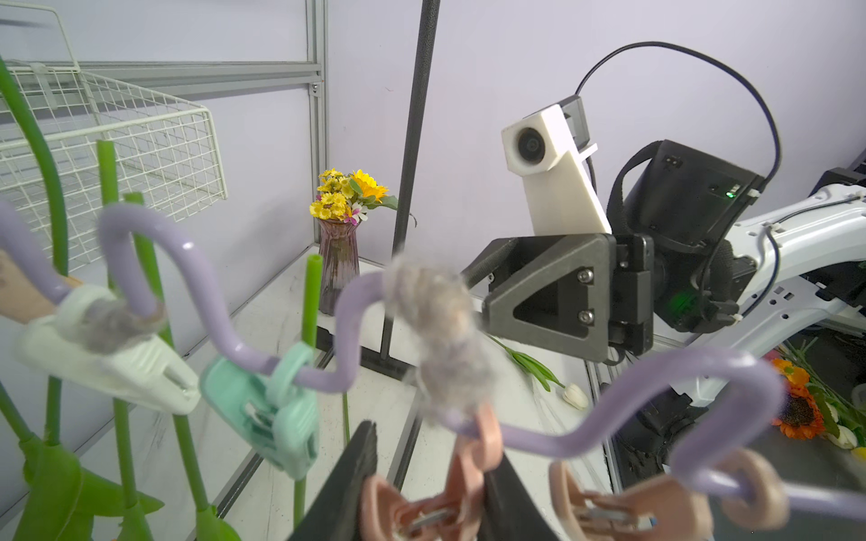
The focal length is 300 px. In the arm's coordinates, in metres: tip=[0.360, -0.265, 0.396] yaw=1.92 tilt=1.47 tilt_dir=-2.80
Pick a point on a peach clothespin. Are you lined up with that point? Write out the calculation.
Peach clothespin: at (446, 515)
Spot straight below the gripper: (426, 438)
Offset right in the picture: about 0.005 m
Offset up in the picture: about -0.020 m
Picture right, in the arm's axes = (cos(yaw), sin(yaw)) = (cos(1.92), sin(1.92)) = (-0.342, 0.940)
Picture up, in the arm's axes = (-sin(yaw), cos(yaw)) = (-0.940, -0.342)
Move = offset right * picture right + offset up * picture up = 0.005 * (-0.342, 0.940) + (-0.020) * (-0.940, -0.342) = (0.017, 0.012) m
Goal = tip + move = (0.360, -0.265) + (0.017, 0.012) = (0.377, -0.253) m
Distance to move = sqrt(0.017^2 + 0.012^2) = 0.021 m
Lined up (within 0.02 m)? 0.021 >= 0.02, so no
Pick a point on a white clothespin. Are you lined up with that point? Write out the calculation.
White clothespin: at (142, 373)
Spot straight below the gripper: (426, 438)
Offset right in the picture: about -0.092 m
Offset up in the picture: about 0.011 m
Picture right, in the arm's axes = (cos(yaw), sin(yaw)) = (cos(1.92), sin(1.92)) = (-0.342, 0.940)
Picture up, in the arm's axes = (-sin(yaw), cos(yaw)) = (-0.940, -0.342)
Move = offset right * picture right + offset up * picture up = -0.092 * (-0.342, 0.940) + 0.011 * (-0.940, -0.342) = (0.021, -0.090) m
Goal = tip + move = (0.360, -0.265) + (0.021, -0.090) = (0.381, -0.355) m
Distance to move = sqrt(0.021^2 + (-0.090)^2) = 0.092 m
Lined up (within 0.02 m)? 0.092 >= 0.02, so no
